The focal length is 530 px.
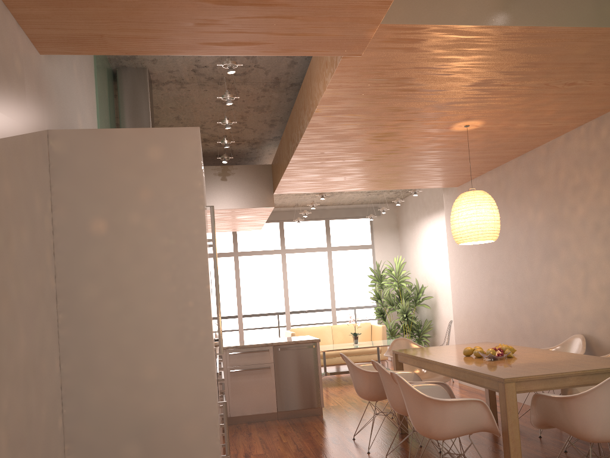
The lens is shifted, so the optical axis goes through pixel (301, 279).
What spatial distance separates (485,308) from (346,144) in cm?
319

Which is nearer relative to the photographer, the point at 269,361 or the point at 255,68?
the point at 255,68

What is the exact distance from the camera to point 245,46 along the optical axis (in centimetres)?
256

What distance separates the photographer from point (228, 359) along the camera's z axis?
19.9 feet

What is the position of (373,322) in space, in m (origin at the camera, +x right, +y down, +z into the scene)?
(1.59, 0.95, 11.63)

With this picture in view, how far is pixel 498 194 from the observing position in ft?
20.7

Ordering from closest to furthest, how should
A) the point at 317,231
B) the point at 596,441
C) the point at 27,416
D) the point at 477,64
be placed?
the point at 27,416, the point at 596,441, the point at 477,64, the point at 317,231

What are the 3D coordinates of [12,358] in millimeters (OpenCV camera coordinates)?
(-1057, 285, 1923)

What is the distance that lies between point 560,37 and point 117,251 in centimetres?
277

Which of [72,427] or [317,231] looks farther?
[317,231]

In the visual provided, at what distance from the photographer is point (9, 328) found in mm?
1919

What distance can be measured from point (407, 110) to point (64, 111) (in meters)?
2.49

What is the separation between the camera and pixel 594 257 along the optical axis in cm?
479

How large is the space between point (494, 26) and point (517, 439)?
2.39m

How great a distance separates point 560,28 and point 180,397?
288cm

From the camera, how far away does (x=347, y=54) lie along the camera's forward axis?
8.90 ft

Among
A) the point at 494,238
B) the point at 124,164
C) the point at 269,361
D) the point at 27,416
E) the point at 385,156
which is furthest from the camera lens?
the point at 269,361

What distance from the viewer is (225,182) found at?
6861 mm

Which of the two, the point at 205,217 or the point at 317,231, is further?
the point at 317,231

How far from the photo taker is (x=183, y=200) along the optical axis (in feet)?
8.58

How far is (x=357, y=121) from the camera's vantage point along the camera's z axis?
4306 millimetres

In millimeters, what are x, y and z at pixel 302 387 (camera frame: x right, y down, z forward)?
(12, 1263, 6169)

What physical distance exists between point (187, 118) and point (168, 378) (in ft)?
12.6
